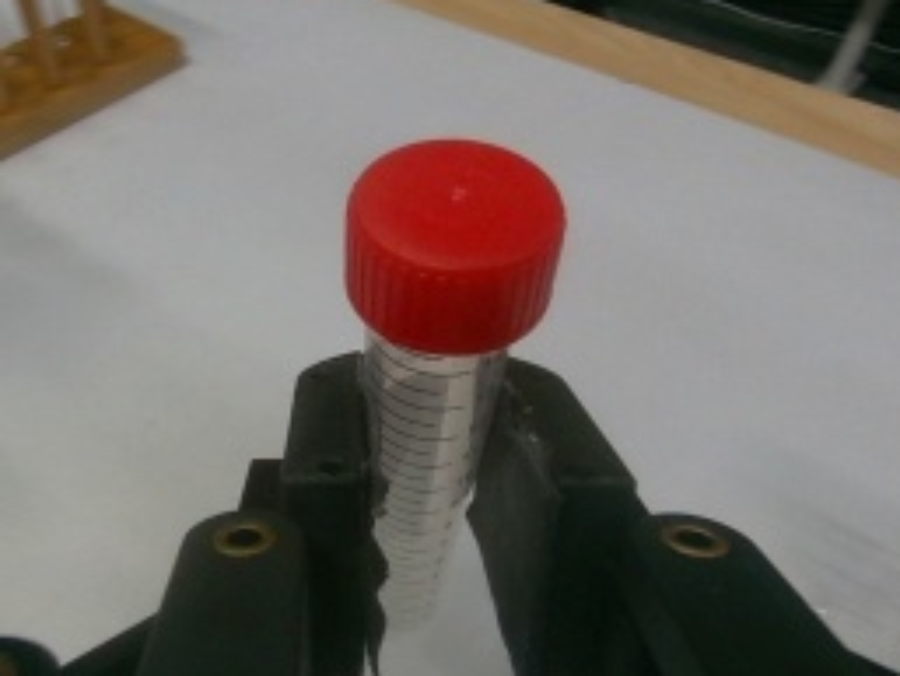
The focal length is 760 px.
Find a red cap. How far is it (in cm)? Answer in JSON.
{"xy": [457, 222], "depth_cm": 6.2}
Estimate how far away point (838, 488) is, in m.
0.24
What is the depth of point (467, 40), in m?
0.43
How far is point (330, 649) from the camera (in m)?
0.08
